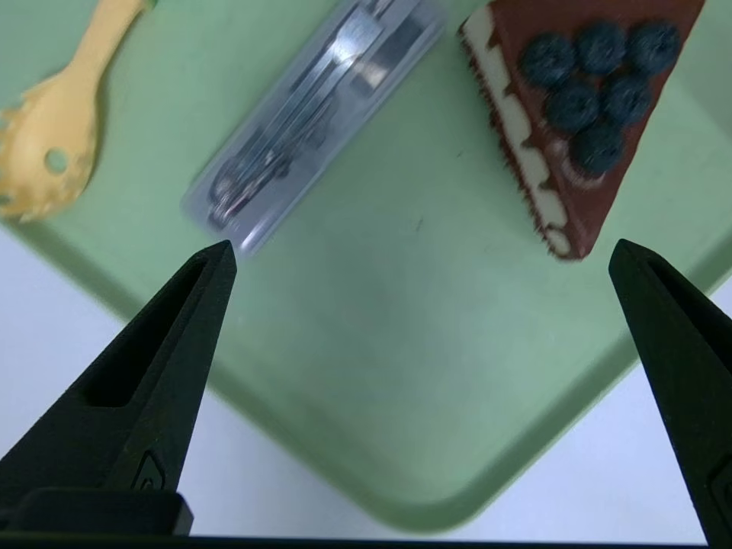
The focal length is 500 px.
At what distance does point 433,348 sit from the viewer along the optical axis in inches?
8.68

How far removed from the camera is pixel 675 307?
0.295 ft

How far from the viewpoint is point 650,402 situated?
0.739 feet

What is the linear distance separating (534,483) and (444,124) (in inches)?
6.79

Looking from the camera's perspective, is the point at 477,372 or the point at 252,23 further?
the point at 477,372

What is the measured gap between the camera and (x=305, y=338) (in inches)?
8.70

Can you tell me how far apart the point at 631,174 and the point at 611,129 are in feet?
0.19

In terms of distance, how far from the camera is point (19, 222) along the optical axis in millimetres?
208

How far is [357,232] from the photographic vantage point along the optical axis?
212 millimetres

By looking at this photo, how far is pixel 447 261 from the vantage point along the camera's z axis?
0.21 meters

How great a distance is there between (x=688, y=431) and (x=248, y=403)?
18.0 cm

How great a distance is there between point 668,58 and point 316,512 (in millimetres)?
235

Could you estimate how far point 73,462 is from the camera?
0.211 feet

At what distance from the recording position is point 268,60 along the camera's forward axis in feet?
0.65

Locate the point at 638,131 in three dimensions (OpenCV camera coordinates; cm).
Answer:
(8.9, -4.7, 15.9)

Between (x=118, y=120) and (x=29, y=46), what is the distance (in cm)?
4.3

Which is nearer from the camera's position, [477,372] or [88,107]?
[88,107]

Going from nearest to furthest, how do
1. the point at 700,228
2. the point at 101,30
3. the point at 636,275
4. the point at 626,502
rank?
the point at 636,275 → the point at 101,30 → the point at 700,228 → the point at 626,502

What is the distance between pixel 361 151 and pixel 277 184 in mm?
37

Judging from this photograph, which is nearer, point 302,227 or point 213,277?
point 213,277

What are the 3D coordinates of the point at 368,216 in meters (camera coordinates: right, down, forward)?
(0.001, -0.025, 0.210)

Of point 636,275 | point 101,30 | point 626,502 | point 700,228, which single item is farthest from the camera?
point 626,502

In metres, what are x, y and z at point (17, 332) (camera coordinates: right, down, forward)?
(-0.157, 0.026, 0.225)
